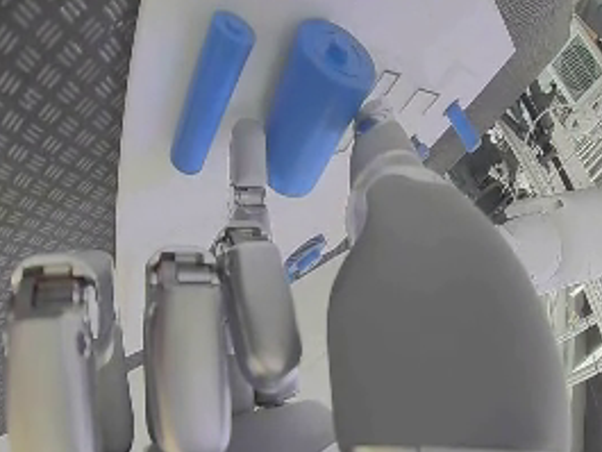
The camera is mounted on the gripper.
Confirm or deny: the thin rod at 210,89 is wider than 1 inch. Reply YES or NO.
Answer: NO
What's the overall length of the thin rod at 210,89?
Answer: 1.9 inches
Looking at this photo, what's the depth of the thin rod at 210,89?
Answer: 3.5 inches
